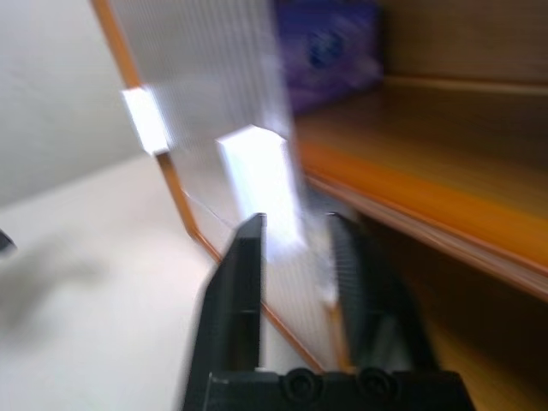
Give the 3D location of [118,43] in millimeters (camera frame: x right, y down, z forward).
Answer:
(-128, -136, 283)

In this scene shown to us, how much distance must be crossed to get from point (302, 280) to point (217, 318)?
96 mm

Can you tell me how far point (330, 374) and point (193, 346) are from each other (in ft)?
0.090

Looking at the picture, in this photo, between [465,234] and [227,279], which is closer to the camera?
[227,279]

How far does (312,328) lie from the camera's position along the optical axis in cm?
19.1

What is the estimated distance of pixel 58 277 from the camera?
1.268 ft

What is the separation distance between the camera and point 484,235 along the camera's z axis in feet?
0.341

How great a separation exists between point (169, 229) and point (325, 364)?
29.1 cm

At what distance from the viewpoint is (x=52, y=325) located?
327 millimetres

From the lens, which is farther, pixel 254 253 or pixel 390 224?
pixel 390 224

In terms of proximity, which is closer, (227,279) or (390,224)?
(227,279)

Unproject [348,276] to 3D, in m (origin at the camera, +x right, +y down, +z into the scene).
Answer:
(0.021, 0.019, 0.090)

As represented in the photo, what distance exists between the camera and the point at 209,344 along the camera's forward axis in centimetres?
6.8

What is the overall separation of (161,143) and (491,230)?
0.286 m

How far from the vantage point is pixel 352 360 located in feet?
0.255

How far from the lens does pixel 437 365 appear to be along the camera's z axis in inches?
2.69

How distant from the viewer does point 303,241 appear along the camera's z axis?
140 mm

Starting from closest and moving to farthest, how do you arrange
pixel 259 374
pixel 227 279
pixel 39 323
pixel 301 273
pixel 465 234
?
pixel 259 374
pixel 227 279
pixel 465 234
pixel 301 273
pixel 39 323

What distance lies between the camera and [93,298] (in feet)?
1.156

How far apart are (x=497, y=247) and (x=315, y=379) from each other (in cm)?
7.3

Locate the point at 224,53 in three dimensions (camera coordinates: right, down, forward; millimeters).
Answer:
(-21, -71, 159)

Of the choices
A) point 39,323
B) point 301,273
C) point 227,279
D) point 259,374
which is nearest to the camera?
point 259,374

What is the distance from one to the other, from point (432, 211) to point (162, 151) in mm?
277
